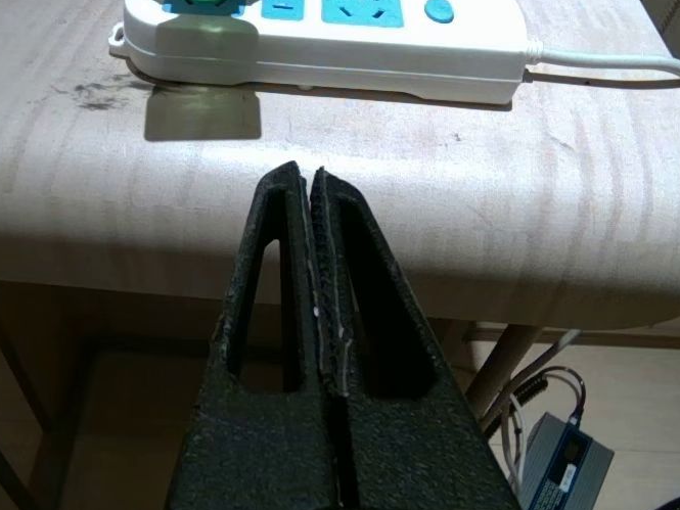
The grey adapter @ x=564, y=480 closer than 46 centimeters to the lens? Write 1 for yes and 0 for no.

0

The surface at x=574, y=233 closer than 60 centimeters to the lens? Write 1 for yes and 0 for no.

1

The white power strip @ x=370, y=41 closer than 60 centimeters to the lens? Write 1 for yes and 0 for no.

1

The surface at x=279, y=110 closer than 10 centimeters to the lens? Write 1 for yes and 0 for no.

0

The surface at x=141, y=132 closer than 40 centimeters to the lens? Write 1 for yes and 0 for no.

1

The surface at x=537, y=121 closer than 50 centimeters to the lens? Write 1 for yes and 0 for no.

1

